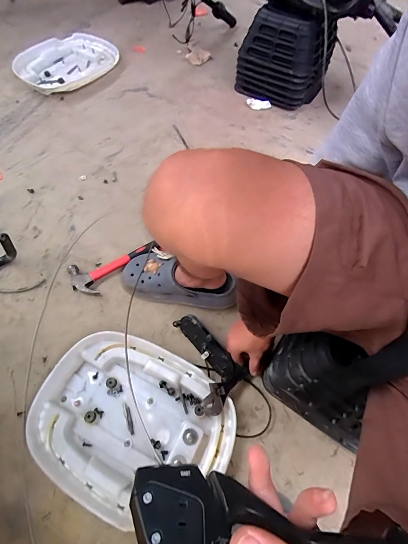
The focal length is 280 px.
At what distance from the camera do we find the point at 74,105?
0.97 metres

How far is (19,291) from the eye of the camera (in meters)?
0.66

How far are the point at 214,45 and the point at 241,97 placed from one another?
0.39 meters

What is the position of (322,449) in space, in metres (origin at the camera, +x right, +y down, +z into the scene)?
(0.229, 0.341, 0.547)

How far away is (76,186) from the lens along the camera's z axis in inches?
31.96

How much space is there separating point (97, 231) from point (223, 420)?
54.3 centimetres

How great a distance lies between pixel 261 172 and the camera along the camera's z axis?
212 mm

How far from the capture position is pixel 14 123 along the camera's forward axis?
93.3cm

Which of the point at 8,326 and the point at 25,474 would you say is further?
the point at 8,326

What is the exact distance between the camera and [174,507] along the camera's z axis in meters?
0.14

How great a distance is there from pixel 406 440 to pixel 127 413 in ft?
1.48

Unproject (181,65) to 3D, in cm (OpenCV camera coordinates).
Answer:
(-8.6, -79.9, 110.2)

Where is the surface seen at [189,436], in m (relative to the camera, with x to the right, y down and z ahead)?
(-0.027, 0.297, 0.512)

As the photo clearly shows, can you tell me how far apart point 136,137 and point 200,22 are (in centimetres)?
77.8

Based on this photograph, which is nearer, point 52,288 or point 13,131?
point 52,288

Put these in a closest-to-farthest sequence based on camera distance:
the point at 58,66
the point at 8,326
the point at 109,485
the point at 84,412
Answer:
the point at 109,485 < the point at 84,412 < the point at 8,326 < the point at 58,66

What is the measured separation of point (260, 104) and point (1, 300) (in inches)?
39.53

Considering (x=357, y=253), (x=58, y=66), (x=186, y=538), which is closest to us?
(x=186, y=538)

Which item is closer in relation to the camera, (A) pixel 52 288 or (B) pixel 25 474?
(B) pixel 25 474

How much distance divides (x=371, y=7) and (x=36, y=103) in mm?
1049

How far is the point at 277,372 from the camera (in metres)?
0.51

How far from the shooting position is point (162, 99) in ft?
3.33

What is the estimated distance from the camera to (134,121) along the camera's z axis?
95.3 centimetres
